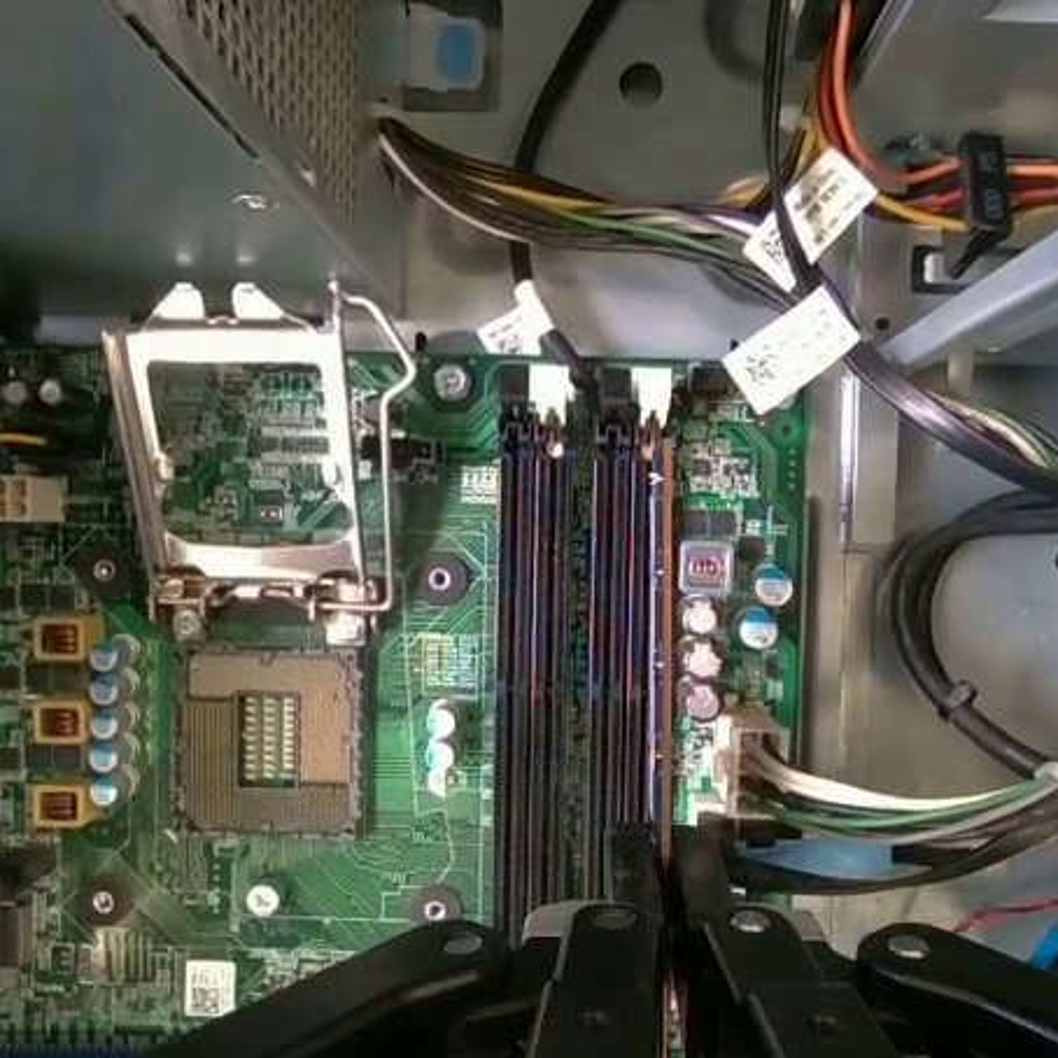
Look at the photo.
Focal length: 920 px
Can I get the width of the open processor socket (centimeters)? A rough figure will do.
4 centimetres wide.

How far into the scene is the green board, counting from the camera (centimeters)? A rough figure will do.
Its depth is about 20 centimetres.

